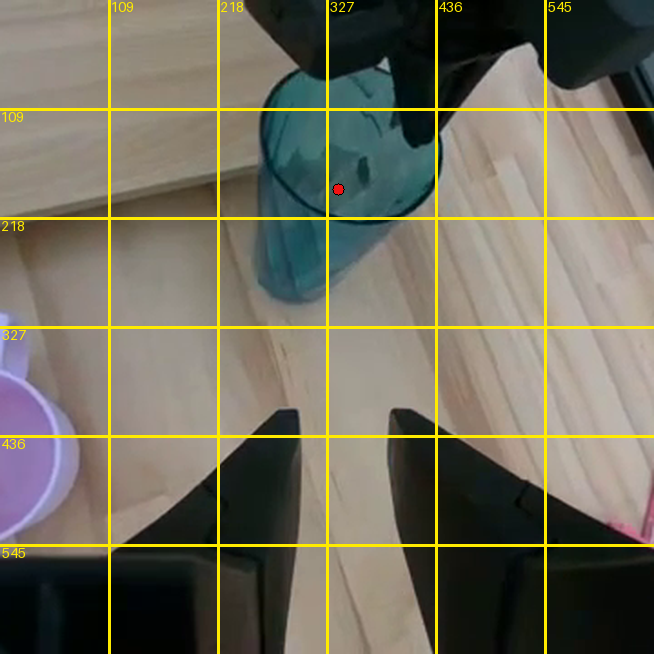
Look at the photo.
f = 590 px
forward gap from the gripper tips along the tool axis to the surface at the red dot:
259 mm
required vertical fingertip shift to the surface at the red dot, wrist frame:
Up by 12 mm
